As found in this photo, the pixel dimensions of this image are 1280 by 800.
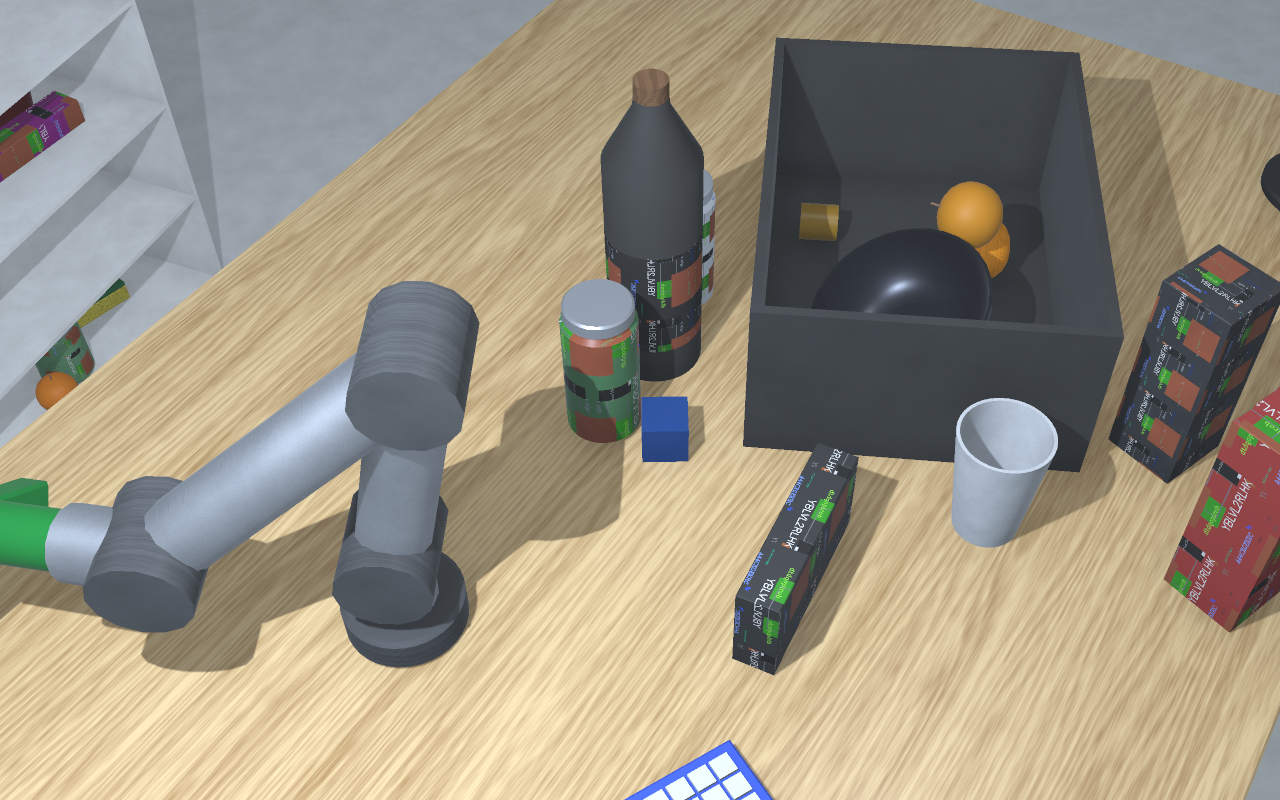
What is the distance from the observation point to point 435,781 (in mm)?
1067

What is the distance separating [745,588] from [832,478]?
13.1 centimetres

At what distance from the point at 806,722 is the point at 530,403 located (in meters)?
0.410

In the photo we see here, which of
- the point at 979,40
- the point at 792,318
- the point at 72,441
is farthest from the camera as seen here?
the point at 979,40

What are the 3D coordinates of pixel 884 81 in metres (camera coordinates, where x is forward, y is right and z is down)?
(1.439, 0.249, -0.325)

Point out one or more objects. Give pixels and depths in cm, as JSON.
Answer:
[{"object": "cube", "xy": [665, 429], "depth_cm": 124.5}, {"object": "bottle", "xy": [656, 225], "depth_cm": 119.8}]

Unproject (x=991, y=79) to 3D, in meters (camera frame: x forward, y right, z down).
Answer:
(1.422, 0.354, -0.323)

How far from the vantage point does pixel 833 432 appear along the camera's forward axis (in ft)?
4.121

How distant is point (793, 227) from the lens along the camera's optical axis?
148.3 cm

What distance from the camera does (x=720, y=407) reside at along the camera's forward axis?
1.318 m

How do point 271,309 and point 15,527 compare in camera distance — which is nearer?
point 15,527

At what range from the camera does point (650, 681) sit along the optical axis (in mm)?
1122

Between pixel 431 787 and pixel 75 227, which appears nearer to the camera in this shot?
pixel 431 787

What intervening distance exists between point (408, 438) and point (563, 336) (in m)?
0.298

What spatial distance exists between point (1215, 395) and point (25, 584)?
1016mm

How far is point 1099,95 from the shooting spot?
64.27 inches

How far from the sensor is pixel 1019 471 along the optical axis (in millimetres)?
1112

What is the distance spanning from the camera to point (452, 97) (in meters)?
1.656
